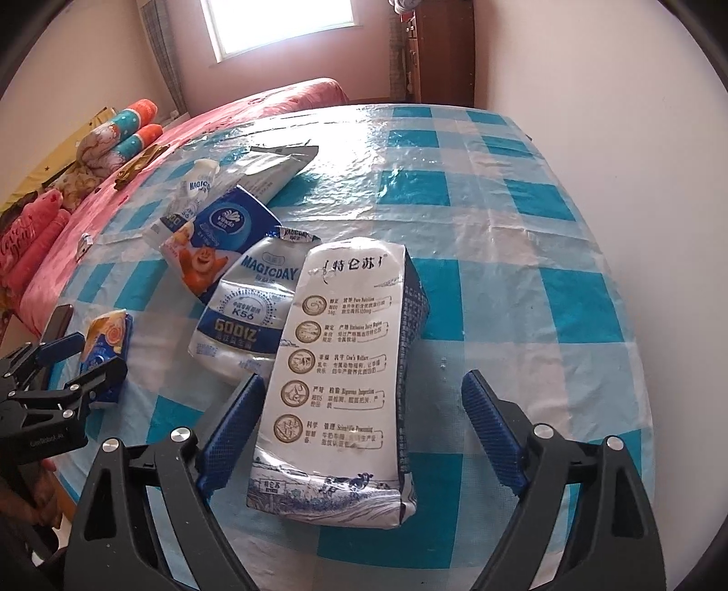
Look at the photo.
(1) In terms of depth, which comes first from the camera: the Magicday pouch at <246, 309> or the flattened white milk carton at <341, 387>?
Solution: flattened white milk carton
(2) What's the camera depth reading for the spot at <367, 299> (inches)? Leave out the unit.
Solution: 4.4
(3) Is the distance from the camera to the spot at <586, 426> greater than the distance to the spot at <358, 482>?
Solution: yes
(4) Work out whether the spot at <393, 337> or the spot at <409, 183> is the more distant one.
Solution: spot at <409, 183>
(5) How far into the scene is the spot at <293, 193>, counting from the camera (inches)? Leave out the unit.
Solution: 9.0
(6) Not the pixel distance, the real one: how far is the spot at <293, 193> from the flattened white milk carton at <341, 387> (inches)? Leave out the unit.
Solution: 7.5
